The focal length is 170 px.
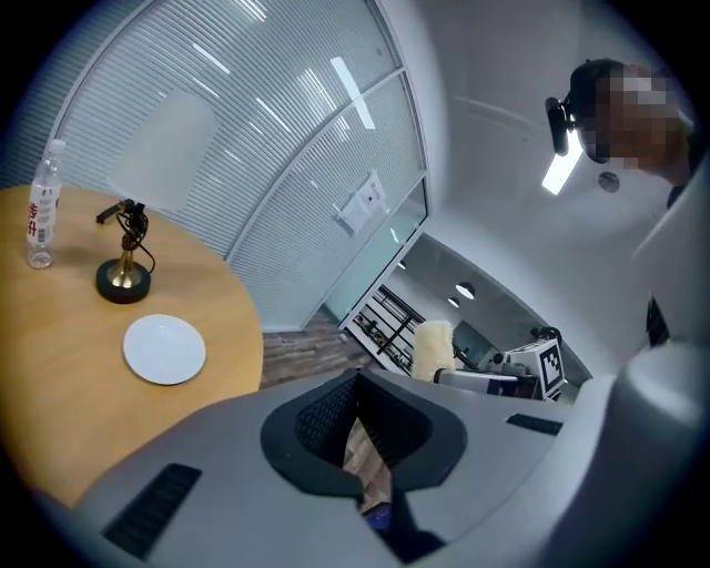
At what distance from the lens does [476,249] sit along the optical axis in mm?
2405

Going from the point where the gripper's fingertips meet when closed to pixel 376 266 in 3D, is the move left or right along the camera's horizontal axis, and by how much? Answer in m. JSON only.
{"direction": "right", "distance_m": 0.325}

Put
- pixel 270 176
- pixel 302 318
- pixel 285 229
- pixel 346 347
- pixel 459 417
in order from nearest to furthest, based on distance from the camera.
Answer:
pixel 459 417 → pixel 270 176 → pixel 285 229 → pixel 302 318 → pixel 346 347

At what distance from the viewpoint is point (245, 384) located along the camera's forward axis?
0.280 m

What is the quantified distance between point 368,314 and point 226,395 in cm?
304.6

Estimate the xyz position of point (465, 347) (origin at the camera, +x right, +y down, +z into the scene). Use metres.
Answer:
(2.816, 1.546, 3.696)

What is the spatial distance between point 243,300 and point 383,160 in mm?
1465

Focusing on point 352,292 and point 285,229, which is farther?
point 352,292

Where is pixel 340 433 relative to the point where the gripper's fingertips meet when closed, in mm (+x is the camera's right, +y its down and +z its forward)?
(-17, 33, -30)

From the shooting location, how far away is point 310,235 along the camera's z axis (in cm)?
123.2

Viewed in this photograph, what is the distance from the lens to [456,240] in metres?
2.553

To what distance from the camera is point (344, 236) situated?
1497 mm

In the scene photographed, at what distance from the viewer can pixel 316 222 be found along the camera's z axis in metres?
1.193

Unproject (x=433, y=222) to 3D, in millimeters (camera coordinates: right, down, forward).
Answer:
(1397, -1166, 2729)

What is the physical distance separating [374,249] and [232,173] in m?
1.872

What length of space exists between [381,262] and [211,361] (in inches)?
96.75

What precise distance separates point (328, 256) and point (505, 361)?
1.472 m

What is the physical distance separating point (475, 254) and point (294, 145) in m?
2.881

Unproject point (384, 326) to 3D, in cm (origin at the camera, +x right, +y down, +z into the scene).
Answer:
(55.8, 75.2, 311.7)

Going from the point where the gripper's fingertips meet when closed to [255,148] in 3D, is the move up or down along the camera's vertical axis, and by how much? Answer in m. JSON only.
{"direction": "up", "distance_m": 0.752}

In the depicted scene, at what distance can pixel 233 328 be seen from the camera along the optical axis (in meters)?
0.375

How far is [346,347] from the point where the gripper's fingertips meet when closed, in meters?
2.488

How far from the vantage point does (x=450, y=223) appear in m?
2.603

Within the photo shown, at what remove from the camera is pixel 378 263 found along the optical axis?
253.8 cm

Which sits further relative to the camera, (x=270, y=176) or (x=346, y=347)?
(x=346, y=347)

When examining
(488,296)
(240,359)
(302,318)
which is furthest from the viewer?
(488,296)
